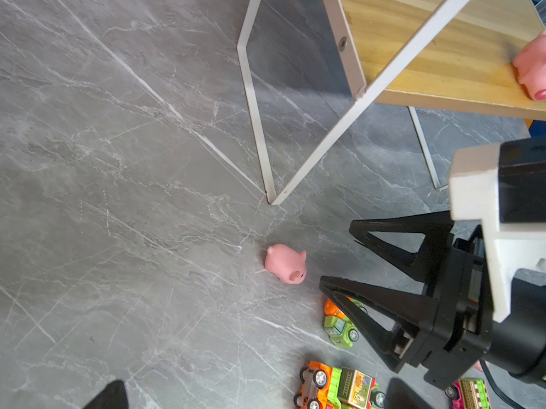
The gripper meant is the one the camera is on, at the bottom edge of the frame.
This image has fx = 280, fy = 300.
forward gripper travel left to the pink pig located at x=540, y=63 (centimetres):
20.1
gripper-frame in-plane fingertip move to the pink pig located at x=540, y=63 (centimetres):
right 23.1; up 10.3
